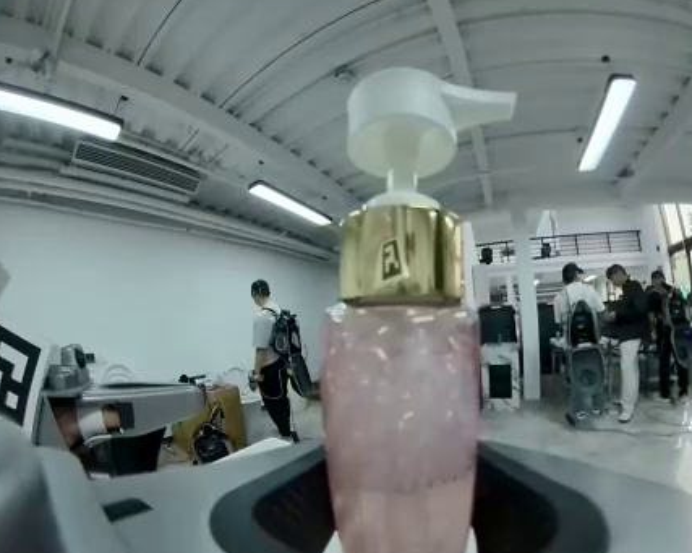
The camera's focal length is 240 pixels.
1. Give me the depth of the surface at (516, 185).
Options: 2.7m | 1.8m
2.7m
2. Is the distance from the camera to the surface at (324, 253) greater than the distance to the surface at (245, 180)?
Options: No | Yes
Yes
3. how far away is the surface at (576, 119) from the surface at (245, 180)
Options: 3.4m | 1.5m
3.4m
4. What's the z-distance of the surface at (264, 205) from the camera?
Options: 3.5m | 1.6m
3.5m
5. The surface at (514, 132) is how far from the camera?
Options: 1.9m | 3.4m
1.9m
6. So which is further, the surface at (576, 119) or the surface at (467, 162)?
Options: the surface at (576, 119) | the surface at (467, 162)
the surface at (467, 162)
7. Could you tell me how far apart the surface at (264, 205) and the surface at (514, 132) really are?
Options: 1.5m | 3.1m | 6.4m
3.1m
